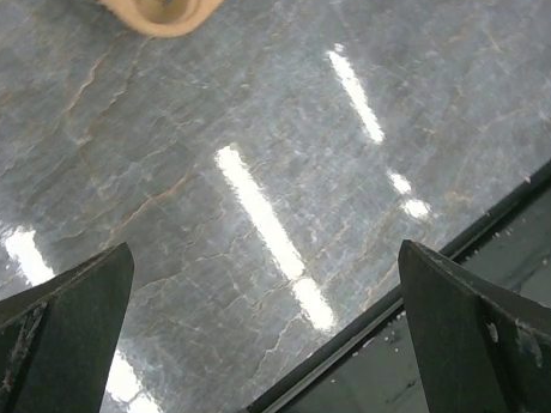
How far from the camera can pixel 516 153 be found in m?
0.486

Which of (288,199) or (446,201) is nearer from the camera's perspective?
(288,199)

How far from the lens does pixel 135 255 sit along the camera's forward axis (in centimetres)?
34.2

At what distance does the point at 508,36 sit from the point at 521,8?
37mm

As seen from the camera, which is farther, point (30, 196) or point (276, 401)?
point (276, 401)

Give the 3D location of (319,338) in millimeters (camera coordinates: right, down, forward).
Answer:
(37, 112, 402)

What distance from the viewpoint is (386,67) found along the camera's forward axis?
42.0 cm

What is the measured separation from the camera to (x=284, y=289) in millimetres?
388

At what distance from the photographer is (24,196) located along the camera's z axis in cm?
31.3

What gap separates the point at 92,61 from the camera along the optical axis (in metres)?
0.326

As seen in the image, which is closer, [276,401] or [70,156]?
[70,156]

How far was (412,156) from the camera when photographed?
1.423 ft

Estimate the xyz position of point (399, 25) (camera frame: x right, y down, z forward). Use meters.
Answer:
(0.113, -0.165, 0.424)

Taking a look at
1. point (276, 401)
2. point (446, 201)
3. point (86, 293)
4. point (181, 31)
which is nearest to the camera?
point (86, 293)

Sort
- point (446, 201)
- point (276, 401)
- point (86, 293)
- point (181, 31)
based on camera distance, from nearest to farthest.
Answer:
point (86, 293) → point (181, 31) → point (276, 401) → point (446, 201)

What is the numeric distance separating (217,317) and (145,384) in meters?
0.071

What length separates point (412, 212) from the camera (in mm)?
435

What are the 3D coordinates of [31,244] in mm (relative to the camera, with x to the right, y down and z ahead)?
(-165, 26, 315)

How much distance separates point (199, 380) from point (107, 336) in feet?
0.842

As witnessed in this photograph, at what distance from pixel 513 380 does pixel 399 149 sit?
0.364m

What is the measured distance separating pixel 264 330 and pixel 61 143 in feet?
0.687

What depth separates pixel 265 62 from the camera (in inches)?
14.80

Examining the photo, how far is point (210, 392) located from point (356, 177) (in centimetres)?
21.3
